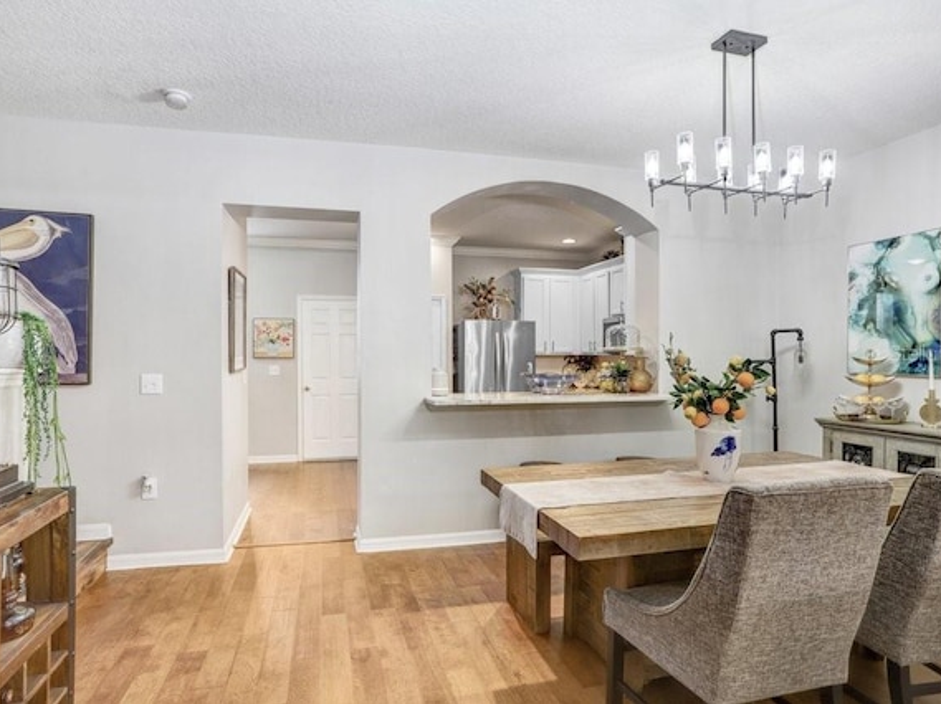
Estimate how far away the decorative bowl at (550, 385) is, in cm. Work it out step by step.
Edges: (526, 383), (573, 383)
Actual size ≈ 34.3 cm
Size in pixels = 573 − 526 = 47 px
Focal length ≈ 550 px
Distance = focal length × actual size ÷ size in pixels = 550 × 34.3 ÷ 47 = 401.4 cm
